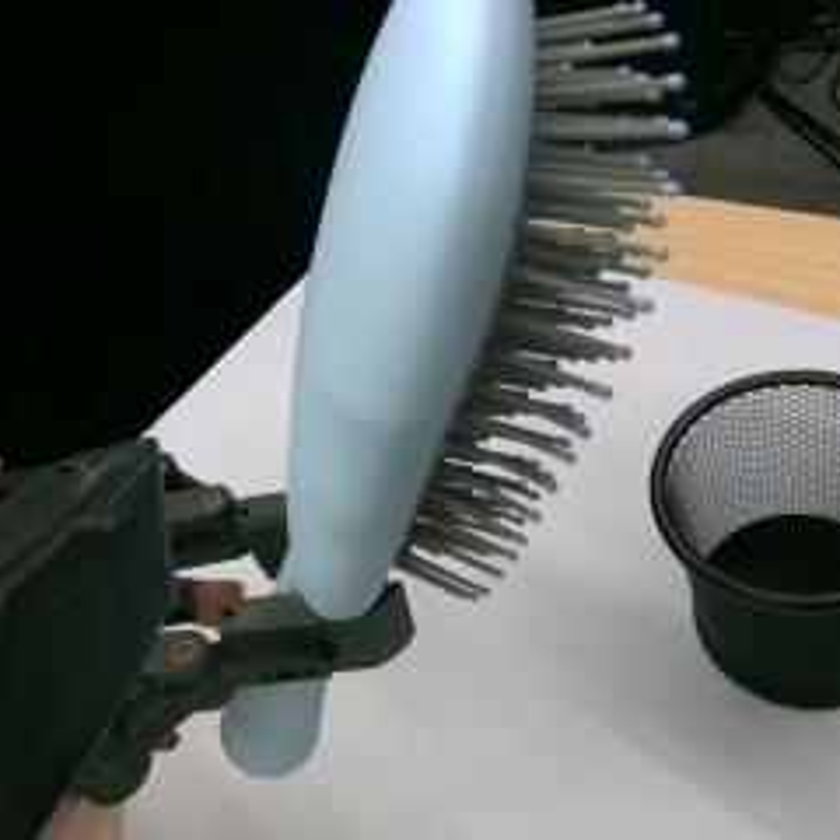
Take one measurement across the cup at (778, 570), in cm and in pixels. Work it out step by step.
Actual size ≈ 12.2 cm
Endpoints: (760, 694), (808, 372)
Size in pixels = √((808 − 760)² + (694 − 372)²) = 326 px
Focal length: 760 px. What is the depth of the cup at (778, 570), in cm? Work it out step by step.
Depth = focal length × actual size / size in pixels = 760 × 12.2 / 326 = 28.4 cm
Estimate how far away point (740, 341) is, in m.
0.41
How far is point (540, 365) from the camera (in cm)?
12.5
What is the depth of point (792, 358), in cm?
39.0
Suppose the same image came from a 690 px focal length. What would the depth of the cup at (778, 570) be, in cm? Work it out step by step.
Depth = focal length × actual size / size in pixels = 690 × 12.2 / 326 = 25.8 cm
